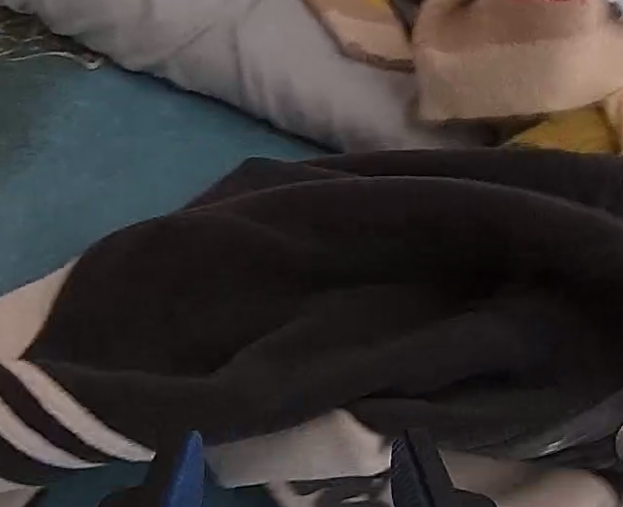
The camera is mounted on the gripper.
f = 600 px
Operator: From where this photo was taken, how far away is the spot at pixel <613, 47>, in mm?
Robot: The camera is 403 mm from the spot at pixel <613, 47>.
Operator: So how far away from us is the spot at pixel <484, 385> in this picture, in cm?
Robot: It's roughly 23 cm from the lens.
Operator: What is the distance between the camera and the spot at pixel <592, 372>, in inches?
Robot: 9 in or so.
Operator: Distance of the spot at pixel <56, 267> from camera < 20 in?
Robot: yes
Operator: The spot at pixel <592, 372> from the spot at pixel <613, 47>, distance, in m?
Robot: Close to 0.30 m.
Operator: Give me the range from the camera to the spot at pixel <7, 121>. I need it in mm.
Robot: Looks like 372 mm.
